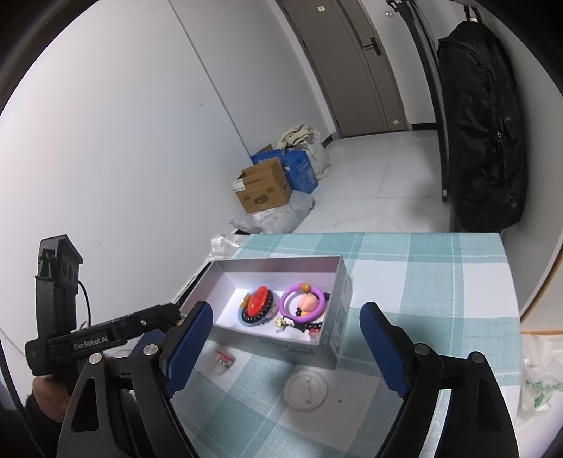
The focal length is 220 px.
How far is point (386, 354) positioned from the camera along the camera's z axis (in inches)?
2.91

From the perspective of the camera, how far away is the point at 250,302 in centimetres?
26.7

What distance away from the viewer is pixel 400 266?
9.50 inches

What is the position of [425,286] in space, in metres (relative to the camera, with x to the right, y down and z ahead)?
(0.156, 0.046, 0.203)

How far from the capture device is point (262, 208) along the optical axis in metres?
1.209

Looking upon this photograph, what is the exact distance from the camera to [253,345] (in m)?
0.198

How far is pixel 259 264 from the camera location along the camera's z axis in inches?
10.45

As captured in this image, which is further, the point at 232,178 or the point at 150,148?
the point at 232,178

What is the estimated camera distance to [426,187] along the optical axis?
101.1 cm

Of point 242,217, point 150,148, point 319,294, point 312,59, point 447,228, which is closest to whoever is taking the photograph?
point 319,294

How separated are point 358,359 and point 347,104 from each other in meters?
2.542

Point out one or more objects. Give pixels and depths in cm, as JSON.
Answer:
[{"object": "box", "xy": [338, 317], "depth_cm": 18.9}, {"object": "round badge", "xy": [305, 390], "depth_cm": 17.1}]

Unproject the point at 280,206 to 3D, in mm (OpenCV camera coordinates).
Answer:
(-30, -210, 1176)

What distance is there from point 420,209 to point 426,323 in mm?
933

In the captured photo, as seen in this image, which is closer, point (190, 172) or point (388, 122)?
point (190, 172)

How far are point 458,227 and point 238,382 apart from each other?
3.184 ft

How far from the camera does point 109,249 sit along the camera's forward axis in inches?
27.97

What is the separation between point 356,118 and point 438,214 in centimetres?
177.3
